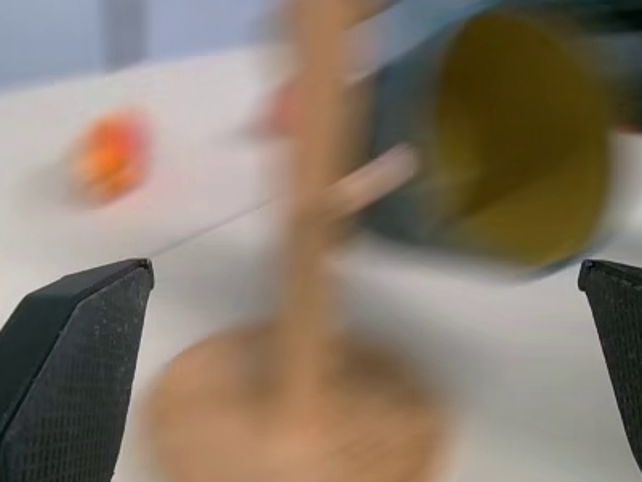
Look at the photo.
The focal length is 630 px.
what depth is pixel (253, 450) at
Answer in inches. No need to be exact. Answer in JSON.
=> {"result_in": 9}
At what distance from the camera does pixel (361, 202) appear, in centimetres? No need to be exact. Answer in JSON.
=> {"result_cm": 20}
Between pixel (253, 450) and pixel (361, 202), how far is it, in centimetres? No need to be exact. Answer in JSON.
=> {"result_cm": 10}
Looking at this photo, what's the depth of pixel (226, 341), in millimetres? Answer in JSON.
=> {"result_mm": 276}
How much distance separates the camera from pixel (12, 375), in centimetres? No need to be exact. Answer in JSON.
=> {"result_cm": 6}
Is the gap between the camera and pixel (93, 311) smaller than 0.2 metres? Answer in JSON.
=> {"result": true}
